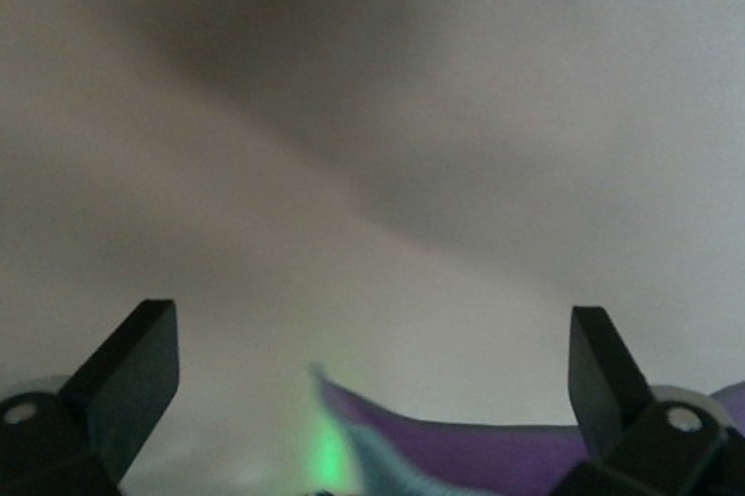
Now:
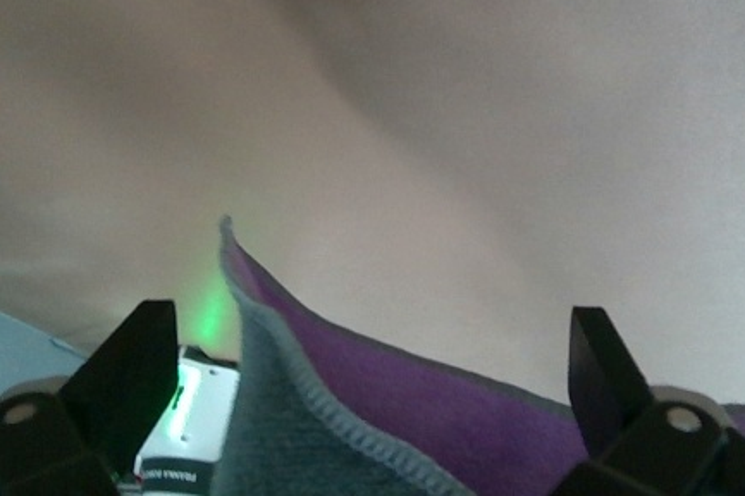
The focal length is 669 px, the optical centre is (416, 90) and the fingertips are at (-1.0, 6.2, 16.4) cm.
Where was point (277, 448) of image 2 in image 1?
out of view
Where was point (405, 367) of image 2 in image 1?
[491, 438]
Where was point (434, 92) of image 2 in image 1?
[451, 199]
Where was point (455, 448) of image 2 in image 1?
[539, 491]
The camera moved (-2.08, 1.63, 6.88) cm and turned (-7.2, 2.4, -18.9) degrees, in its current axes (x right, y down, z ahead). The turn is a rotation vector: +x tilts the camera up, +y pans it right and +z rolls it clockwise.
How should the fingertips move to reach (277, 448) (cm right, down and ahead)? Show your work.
In image 1: out of view, so can't triangulate
Estimated depth: about 14.9 cm
Right of the camera = (x - centre x) * depth / focal length = (277 - 416) * 14.9 / 669 = -3.1 cm
Down from the camera = (y - centre y) * depth / focal length = (448 - 90) * 14.9 / 669 = 8.0 cm
From the fingertips = (right, down, depth) - fingertips = (-3.1, 8.0, 14.9) - (-1.0, 6.2, 16.4) = (-2.1, 1.8, -1.5) cm
If I closed now, would that point be between the fingertips? maybe
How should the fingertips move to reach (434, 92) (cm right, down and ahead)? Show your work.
In image 1: (451, 199)
Lens distortion: small
Corrected for the turn = (451, 199) rotated by (7.2, -2.4, 18.9) degrees = (400, 116)
Disparity in x = 400 - 434 = -34 px
Pixels from centre = 400 - 416 = -16 px
Depth = (focal length * move right - pixels from centre * move ahead) / disparity = (669 * (-2.08) - (-16) * 6.88) / (-34) = (-1391.52 - (-110.08)) / (-34) = -1281.44 / (-34) = 37.7 cm
Right of the camera = (x - centre x) * depth / focal length = (434 - 416) * 37.7 / 669 = 1.0 cm
Down from the camera = (y - centre y) * depth / focal length = (92 - 90) * 37.7 / 669 = 0.1 cm
From the fingertips = (right, down, depth) - fingertips = (1.0, 0.1, 37.7) - (-1.0, 6.2, 16.4) = (2.0, -6.1, 21.3) cm
If I closed now, would that point be between the fingertips? no
